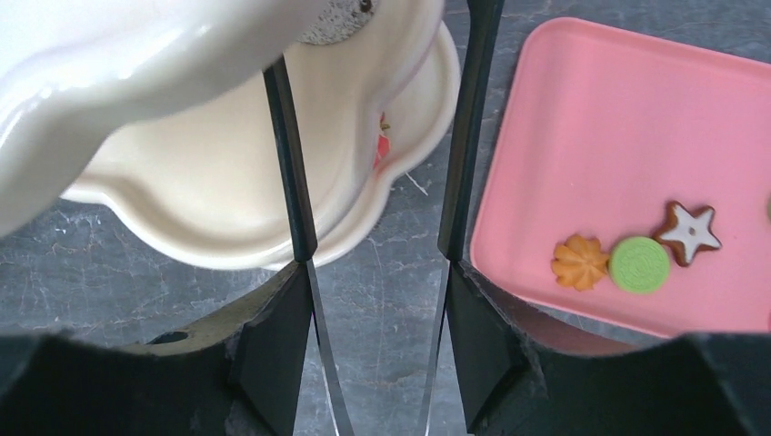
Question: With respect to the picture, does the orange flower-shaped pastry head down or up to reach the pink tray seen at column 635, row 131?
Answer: up

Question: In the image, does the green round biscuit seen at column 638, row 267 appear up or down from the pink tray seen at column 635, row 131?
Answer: down

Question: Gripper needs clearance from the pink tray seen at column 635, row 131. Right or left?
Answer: left

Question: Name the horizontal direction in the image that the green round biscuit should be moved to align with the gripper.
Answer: left

